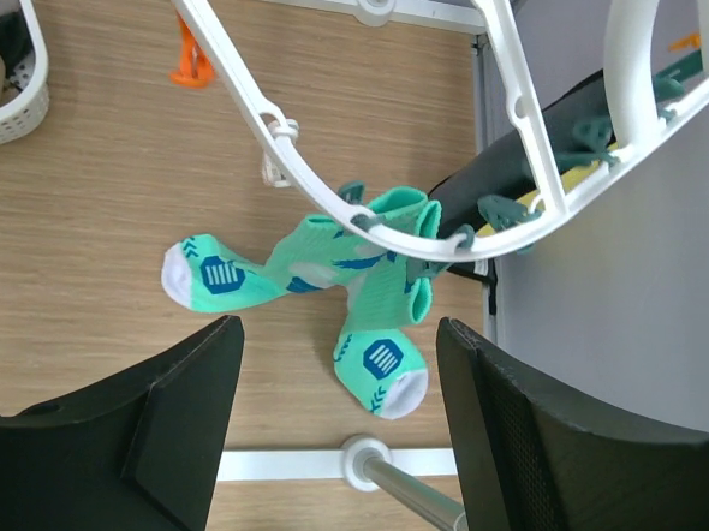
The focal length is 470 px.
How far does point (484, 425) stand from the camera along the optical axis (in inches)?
3.82

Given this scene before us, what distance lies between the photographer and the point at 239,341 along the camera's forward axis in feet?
0.461

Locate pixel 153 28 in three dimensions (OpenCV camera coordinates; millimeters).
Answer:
(-252, -297, 579)

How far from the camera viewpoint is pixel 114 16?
22.39 inches

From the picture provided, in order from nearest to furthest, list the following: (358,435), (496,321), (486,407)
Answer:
(486,407) → (358,435) → (496,321)

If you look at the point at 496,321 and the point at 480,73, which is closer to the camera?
the point at 496,321

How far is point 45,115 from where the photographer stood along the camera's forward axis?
513mm

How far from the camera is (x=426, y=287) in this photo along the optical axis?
11.71 inches

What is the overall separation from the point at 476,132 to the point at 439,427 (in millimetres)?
405

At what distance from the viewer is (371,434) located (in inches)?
21.57

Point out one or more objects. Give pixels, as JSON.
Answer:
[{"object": "socks", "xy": [320, 249]}]

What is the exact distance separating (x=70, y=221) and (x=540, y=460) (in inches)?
22.06

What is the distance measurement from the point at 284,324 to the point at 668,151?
42.2 centimetres

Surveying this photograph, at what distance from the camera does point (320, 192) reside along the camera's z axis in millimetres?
218

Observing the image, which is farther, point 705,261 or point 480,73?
point 480,73

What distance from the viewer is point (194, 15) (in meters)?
0.175

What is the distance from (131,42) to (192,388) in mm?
606

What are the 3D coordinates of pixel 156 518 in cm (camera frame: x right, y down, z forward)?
(-3.5, 4.5, 8.3)
